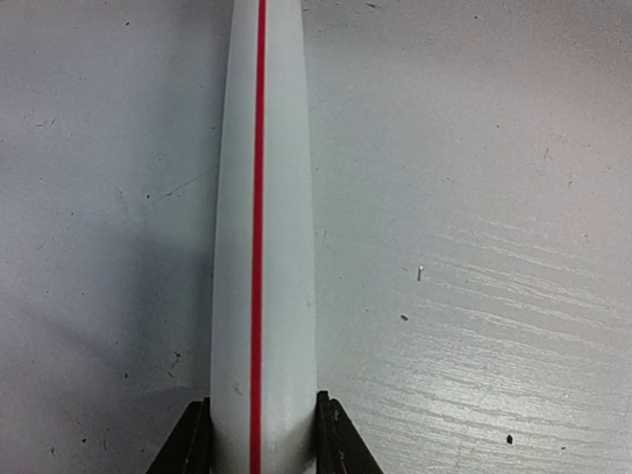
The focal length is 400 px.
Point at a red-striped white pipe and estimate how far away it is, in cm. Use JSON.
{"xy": [263, 360], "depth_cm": 8.5}
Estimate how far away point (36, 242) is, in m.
0.12
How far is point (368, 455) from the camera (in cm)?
6.9
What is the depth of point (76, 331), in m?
0.11
